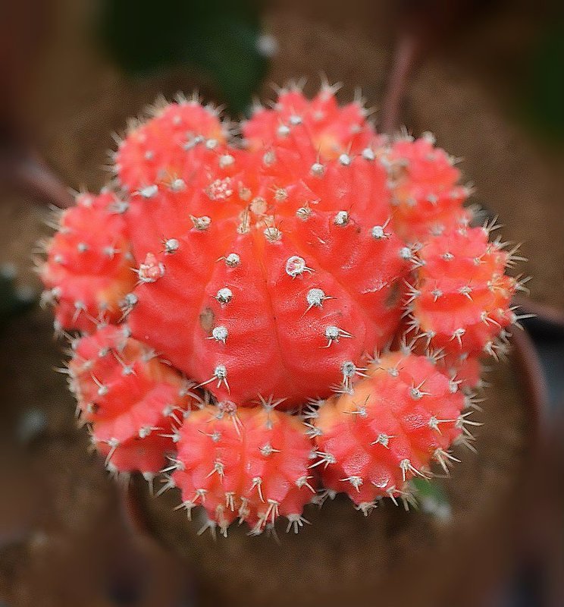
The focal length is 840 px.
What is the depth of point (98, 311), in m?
0.10
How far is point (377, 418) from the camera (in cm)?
8.9
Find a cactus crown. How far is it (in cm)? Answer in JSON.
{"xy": [279, 306], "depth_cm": 8.9}
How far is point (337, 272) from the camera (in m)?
0.09
